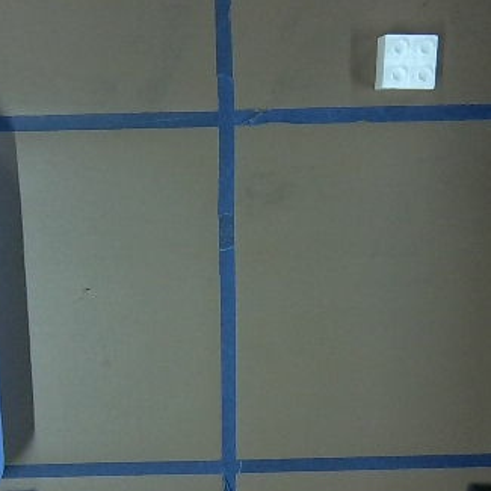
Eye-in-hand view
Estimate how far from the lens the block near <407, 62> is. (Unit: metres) 0.422 metres
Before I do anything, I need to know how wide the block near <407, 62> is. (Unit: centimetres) 3.5 centimetres
